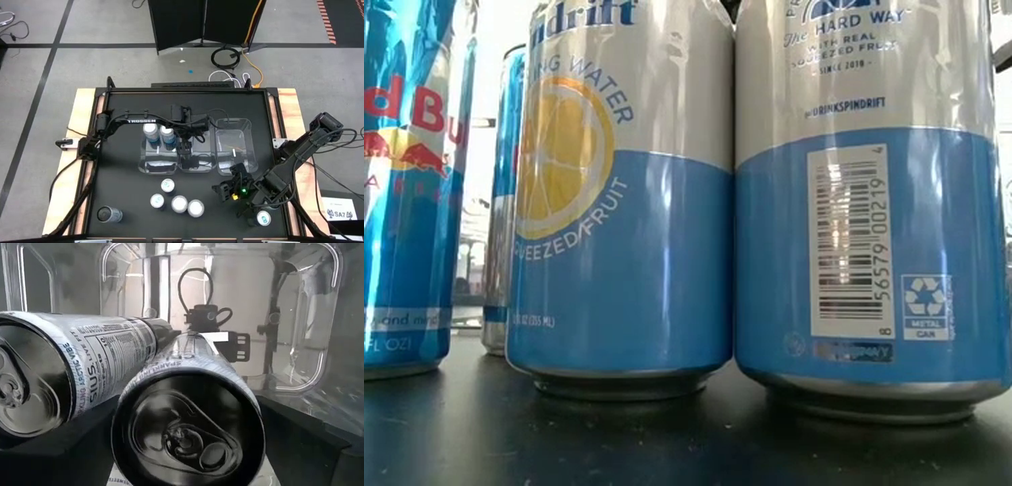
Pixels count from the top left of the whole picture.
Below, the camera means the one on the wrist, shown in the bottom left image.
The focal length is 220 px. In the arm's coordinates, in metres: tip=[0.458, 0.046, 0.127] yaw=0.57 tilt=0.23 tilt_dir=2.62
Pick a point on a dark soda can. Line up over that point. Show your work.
Dark soda can: at (187, 425)
Going straight down, the gripper lands at: (193, 404)
Gap right in the image ≈ -0.001 m
Gap up in the image ≈ 0.003 m
Image right, in the arm's axes = (cos(yaw), sin(yaw)) = (cos(0.57), sin(0.57)) = (0.842, 0.540)
Image up, in the arm's axes = (-sin(yaw), cos(yaw)) = (-0.540, 0.842)
Move = gap right × image right + gap up × image up = -0.001 × (0.842, 0.540) + 0.003 × (-0.540, 0.842) = (-0.002, 0.002) m
Goal = tip + move = (0.458, 0.046) + (-0.002, 0.002) = (0.456, 0.048) m
Length of the move = √((-0.002)² + 0.002²) = 0.003 m
Lined up already (within 0.02 m)? 0.003 < 0.02, so yes
